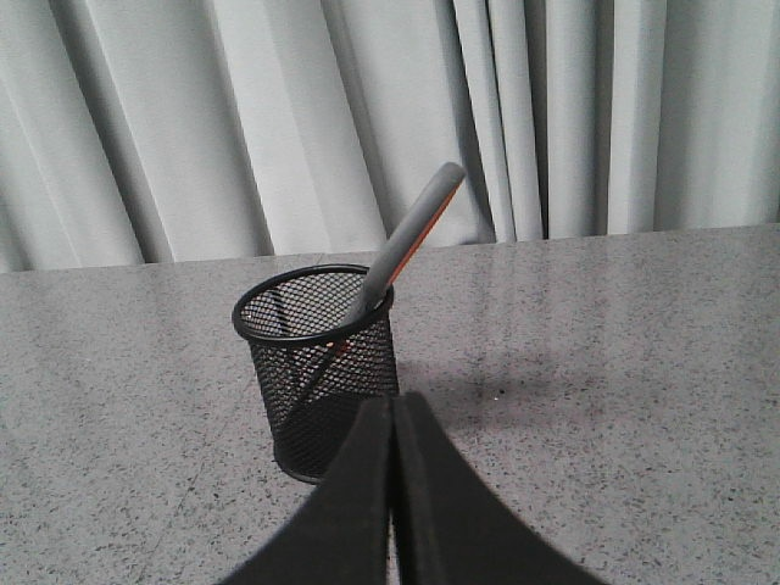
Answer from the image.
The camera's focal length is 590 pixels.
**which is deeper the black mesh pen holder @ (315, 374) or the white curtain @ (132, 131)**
The white curtain.

